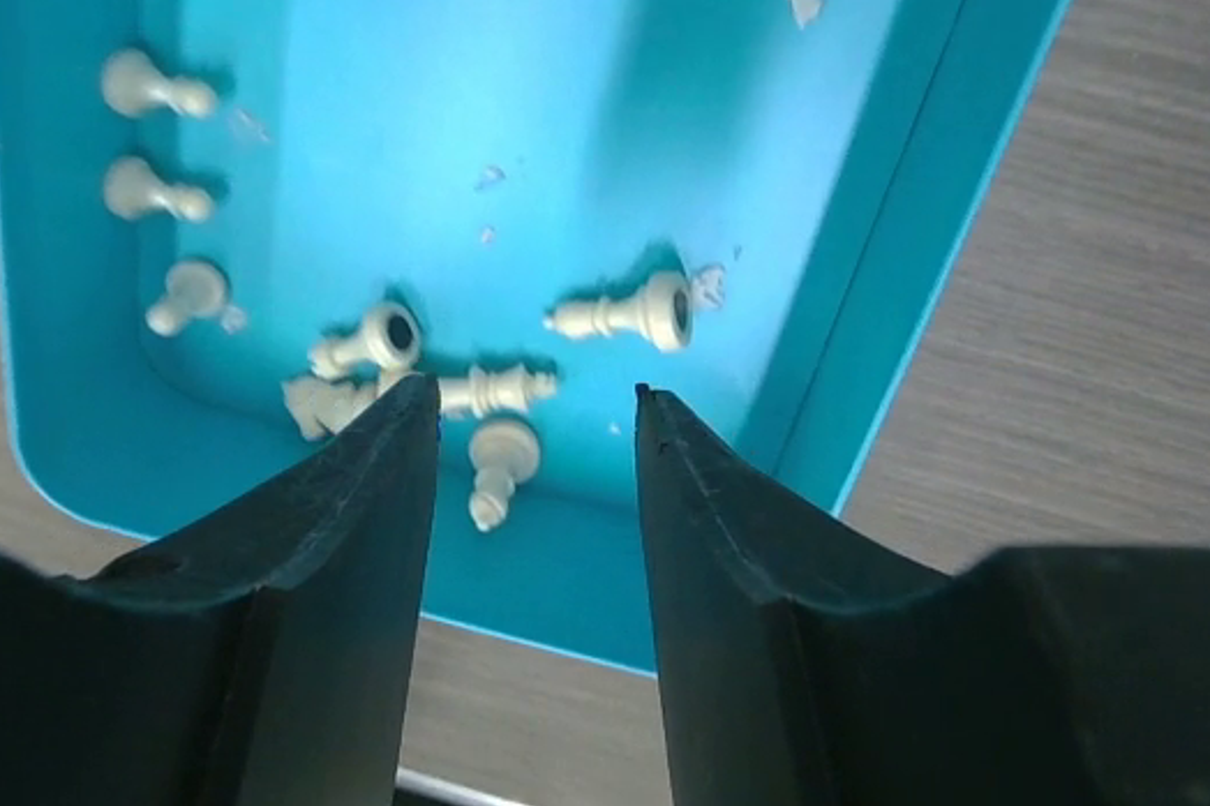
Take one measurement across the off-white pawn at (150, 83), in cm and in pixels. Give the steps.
True size ≈ 2.3 cm
Opposite edges: (102, 83), (202, 83)
Size in the image = 202 − 102 = 100 px
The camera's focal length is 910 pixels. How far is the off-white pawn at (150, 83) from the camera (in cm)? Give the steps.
Depth = focal length × true size ÷ size in the image = 910 × 2.3 ÷ 100 = 20.9 cm
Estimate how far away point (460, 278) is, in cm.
23.6
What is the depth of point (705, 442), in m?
0.11
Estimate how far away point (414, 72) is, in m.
0.21
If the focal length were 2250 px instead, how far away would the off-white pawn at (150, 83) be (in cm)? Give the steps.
Depth = focal length × true size ÷ size in the image = 2250 × 2.3 ÷ 100 = 51.8 cm
